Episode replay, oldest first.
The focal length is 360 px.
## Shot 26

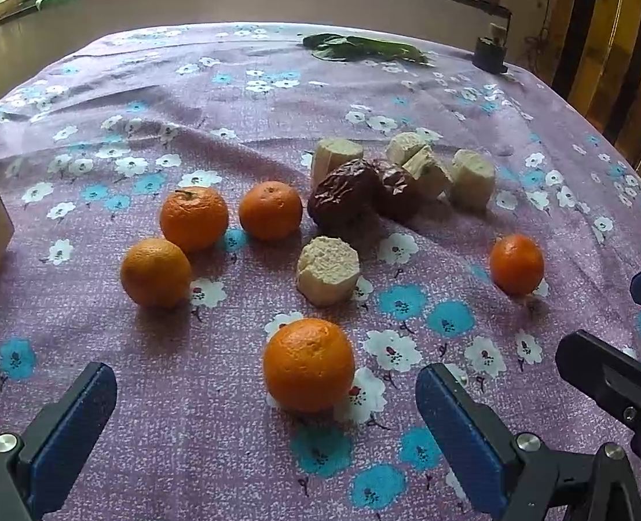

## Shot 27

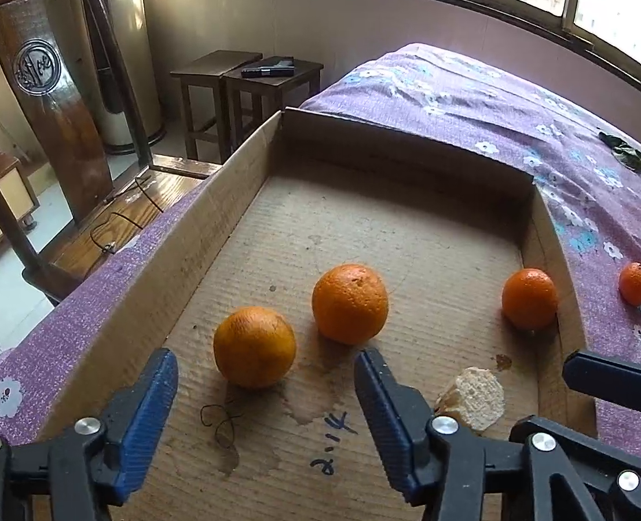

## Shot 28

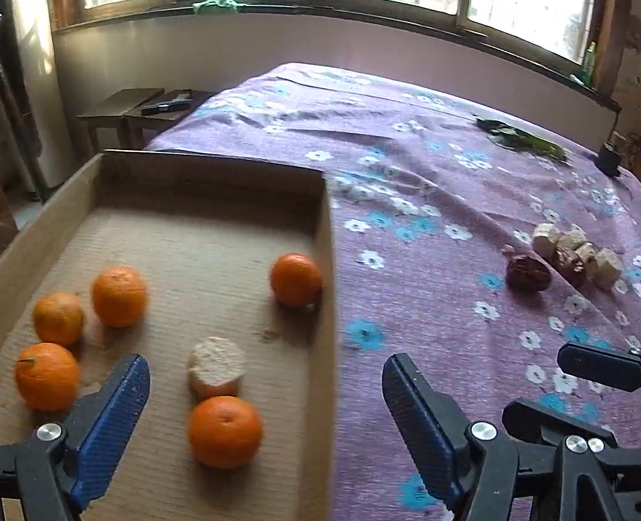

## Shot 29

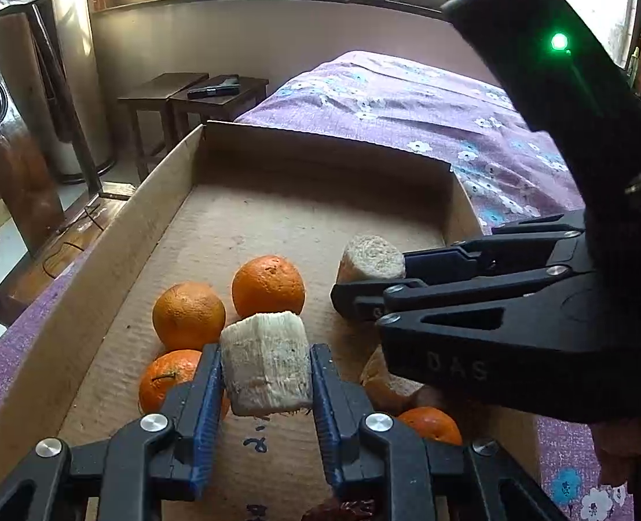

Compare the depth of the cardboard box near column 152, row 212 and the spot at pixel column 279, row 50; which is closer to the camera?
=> the cardboard box near column 152, row 212
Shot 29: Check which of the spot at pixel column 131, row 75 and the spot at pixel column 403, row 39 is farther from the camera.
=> the spot at pixel column 131, row 75
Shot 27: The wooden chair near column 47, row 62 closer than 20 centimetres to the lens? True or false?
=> false
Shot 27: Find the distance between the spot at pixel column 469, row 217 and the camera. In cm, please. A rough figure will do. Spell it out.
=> twenty-five centimetres
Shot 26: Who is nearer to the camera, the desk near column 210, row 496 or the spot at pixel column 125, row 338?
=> the desk near column 210, row 496
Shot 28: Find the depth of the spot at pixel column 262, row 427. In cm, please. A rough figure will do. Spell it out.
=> fifteen centimetres
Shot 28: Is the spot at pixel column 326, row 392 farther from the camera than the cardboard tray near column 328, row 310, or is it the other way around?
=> the cardboard tray near column 328, row 310
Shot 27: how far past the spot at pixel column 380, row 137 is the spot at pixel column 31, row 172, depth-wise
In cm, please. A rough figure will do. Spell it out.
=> one hundred five centimetres
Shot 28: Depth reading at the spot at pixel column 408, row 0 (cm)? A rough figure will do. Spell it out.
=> one hundred twenty centimetres
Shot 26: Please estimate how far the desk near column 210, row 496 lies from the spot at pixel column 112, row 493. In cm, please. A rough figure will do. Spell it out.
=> four centimetres
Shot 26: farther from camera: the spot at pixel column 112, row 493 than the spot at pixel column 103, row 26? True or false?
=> false
